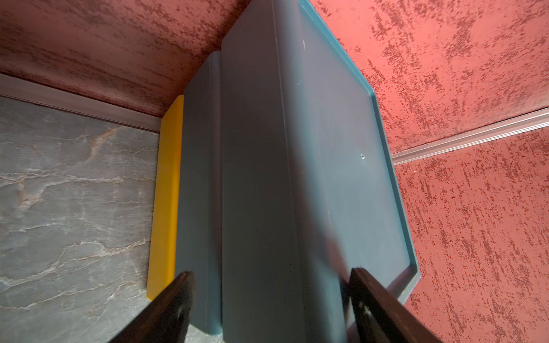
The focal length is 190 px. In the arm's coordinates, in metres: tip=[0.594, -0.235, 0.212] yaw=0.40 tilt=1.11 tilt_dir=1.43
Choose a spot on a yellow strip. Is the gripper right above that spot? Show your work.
Yellow strip: pixel (166, 193)
Spot straight below the gripper: (247, 276)
Offset right in the picture ≈ -0.015 m
Offset up in the picture ≈ 0.068 m
Picture right, in the arm's axes = (cos(yaw), sin(yaw)) = (cos(0.40), sin(0.40)) = (0.921, 0.389)
Picture up, in the arm's axes = (-sin(yaw), cos(yaw)) = (-0.389, 0.921)
Move = offset right × picture right + offset up × picture up = -0.015 × (0.921, 0.389) + 0.068 × (-0.389, 0.921) = (-0.040, 0.057) m
Goal = tip + move = (0.594, -0.235) + (-0.040, 0.057) = (0.554, -0.178) m
Distance to move = √((-0.040)² + 0.057²) = 0.070 m
Lined up (within 0.02 m)? 0.070 ≥ 0.02, so no
